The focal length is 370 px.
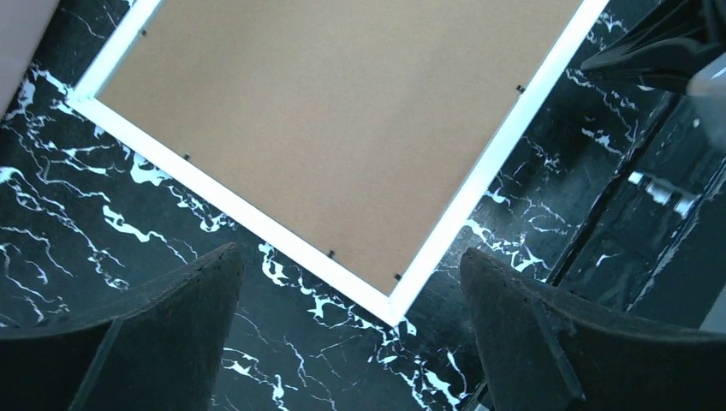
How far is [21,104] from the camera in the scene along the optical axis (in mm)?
340

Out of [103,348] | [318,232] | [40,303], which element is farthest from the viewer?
[40,303]

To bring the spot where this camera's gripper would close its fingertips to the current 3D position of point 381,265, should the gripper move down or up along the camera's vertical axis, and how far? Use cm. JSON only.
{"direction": "down", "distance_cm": 2.9}

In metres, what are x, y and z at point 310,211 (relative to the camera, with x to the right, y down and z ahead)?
(-0.038, 0.002, 0.311)

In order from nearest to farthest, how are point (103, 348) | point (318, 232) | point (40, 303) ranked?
point (103, 348), point (318, 232), point (40, 303)

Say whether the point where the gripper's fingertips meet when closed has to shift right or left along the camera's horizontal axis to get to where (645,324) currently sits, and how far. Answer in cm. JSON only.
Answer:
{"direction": "right", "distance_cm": 6.1}

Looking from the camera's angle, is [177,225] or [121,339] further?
[177,225]

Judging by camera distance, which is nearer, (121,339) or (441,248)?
(121,339)

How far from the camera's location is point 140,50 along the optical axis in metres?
0.327

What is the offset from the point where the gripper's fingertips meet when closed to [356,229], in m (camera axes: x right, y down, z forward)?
(0.003, -0.001, 0.159)

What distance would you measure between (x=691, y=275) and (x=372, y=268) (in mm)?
279

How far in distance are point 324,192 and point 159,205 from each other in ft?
0.508

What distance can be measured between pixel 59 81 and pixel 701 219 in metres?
0.593

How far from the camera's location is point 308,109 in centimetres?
31.6

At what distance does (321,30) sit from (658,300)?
1.235 feet

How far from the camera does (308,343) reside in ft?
1.070

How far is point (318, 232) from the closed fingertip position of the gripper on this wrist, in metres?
0.162

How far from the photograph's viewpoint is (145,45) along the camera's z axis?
32.7cm

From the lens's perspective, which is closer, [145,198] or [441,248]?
[441,248]

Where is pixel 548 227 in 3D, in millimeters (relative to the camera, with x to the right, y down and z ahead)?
(170, 16, 326)

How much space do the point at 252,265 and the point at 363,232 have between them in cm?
10.6

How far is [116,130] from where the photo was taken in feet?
1.081

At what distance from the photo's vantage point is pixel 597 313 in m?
0.081

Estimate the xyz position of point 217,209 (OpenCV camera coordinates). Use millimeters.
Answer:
(-125, 0, 333)

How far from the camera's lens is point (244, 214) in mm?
314

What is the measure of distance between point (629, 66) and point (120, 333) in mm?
309

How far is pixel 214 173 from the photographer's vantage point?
12.49 inches
